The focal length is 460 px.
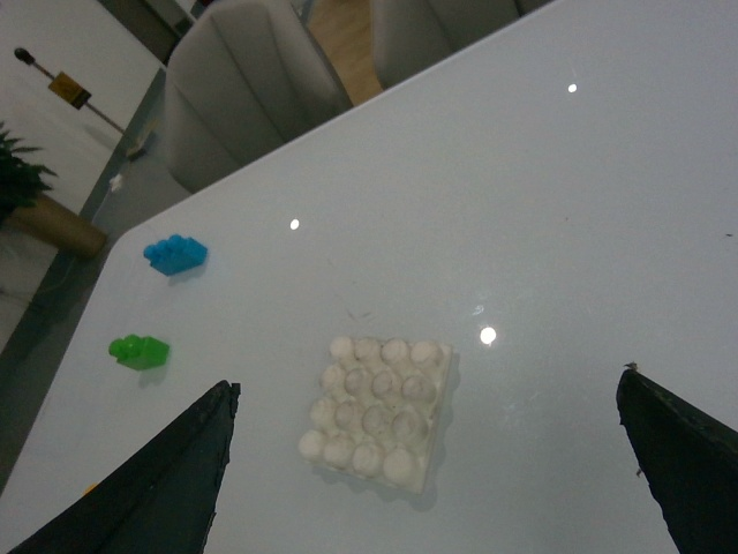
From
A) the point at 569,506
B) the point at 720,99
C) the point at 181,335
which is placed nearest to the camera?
the point at 569,506

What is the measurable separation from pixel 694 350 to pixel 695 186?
147 mm

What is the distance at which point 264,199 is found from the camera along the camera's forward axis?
2.461ft

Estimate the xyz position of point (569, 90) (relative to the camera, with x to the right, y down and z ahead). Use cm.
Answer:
(22.4, -21.6, 51.3)

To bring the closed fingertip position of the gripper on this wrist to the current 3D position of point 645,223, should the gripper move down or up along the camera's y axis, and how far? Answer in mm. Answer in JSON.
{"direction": "up", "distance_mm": 73}

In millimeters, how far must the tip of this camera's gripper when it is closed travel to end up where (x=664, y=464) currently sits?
51

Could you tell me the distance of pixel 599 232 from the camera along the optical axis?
40.6cm

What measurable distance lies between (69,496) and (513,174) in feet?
2.377

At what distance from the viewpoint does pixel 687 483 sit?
8.0 centimetres

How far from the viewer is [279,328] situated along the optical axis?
1.877ft

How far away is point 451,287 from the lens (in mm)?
462

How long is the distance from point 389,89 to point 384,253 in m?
0.321

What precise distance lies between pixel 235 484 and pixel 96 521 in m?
0.467

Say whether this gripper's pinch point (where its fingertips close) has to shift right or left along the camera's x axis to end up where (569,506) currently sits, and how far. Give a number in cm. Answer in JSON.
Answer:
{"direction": "right", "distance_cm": 13.0}

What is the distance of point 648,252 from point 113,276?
931mm

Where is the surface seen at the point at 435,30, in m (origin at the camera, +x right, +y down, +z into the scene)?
(0.108, -0.419, 0.759)

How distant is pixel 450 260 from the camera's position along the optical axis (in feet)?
1.574

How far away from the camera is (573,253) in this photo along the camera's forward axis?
409 mm

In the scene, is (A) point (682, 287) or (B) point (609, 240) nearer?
(A) point (682, 287)

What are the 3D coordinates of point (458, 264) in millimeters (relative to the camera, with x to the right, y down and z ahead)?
(90, -18, 471)

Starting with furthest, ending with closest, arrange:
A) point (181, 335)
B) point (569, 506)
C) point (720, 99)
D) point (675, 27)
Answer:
point (181, 335) > point (675, 27) > point (720, 99) > point (569, 506)

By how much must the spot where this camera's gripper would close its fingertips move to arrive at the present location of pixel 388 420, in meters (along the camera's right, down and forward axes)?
(0.007, 0.095, 0.290)

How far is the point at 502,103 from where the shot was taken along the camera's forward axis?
562 mm

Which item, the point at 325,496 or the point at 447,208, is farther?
the point at 447,208

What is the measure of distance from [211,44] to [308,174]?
430 millimetres

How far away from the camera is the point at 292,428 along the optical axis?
0.478 meters

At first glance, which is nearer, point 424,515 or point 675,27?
point 424,515
